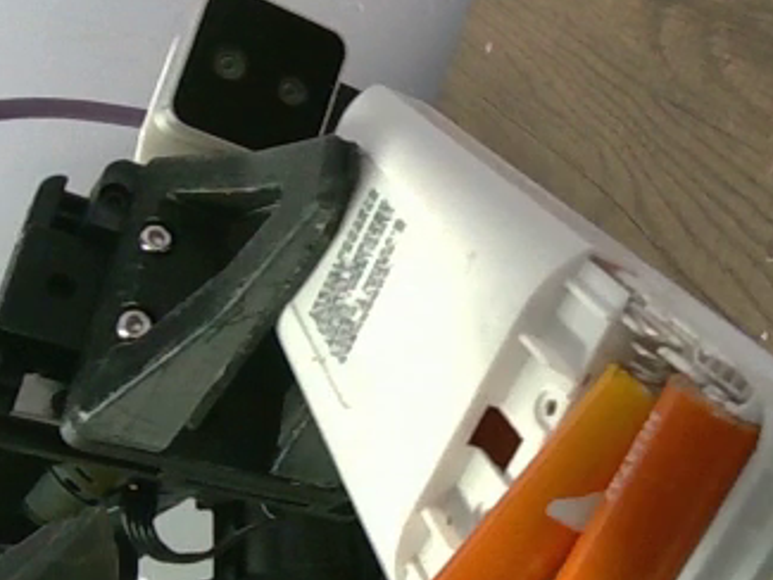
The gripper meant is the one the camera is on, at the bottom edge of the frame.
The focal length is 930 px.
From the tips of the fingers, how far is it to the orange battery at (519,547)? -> Around 0.5cm to the orange battery at (519,547).
